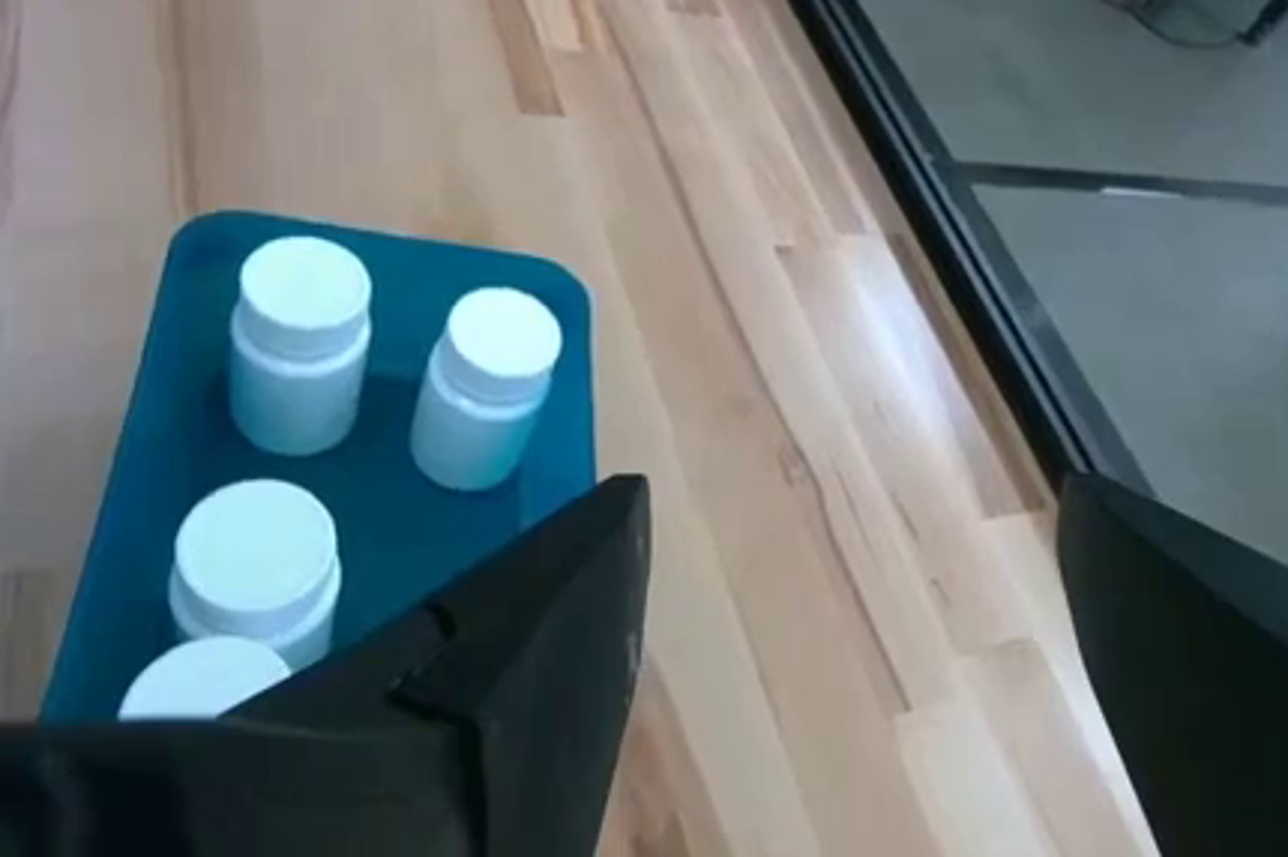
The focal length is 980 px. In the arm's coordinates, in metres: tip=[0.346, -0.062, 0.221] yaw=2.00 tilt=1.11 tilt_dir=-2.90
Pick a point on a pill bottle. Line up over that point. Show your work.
Pill bottle: pixel (256, 558)
Where the gripper would land: below the picture
Error right in the picture ≈ -0.088 m
Error up in the picture ≈ 0.061 m
Picture right, in the arm's axes = (cos(yaw), sin(yaw)) = (cos(2.00), sin(2.00)) = (-0.416, 0.909)
Picture up, in the arm's axes = (-sin(yaw), cos(yaw)) = (-0.909, -0.416)
Move = error right × picture right + error up × picture up = -0.088 × (-0.416, 0.909) + 0.061 × (-0.909, -0.416) = (-0.019, -0.105) m
Target = tip + move = (0.346, -0.062) + (-0.019, -0.105) = (0.327, -0.167) m
Length of the move = √((-0.019)² + (-0.105)²) = 0.107 m
Lined up before the move (within 0.02 m)? 0.107 ≥ 0.02, so no
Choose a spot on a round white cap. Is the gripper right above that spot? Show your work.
Round white cap: pixel (301, 277)
Where the gripper would land: below the picture
Error right in the picture ≈ -0.105 m
Error up in the picture ≈ 0.149 m
Picture right, in the arm's axes = (cos(yaw), sin(yaw)) = (cos(2.00), sin(2.00)) = (-0.416, 0.909)
Picture up, in the arm's axes = (-sin(yaw), cos(yaw)) = (-0.909, -0.416)
Move = error right × picture right + error up × picture up = -0.105 × (-0.416, 0.909) + 0.149 × (-0.909, -0.416) = (-0.092, -0.157) m
Target = tip + move = (0.346, -0.062) + (-0.092, -0.157) = (0.254, -0.219) m
Length of the move = √((-0.092)² + (-0.157)²) = 0.182 m
Lined up (within 0.02 m)? 0.182 ≥ 0.02, so no
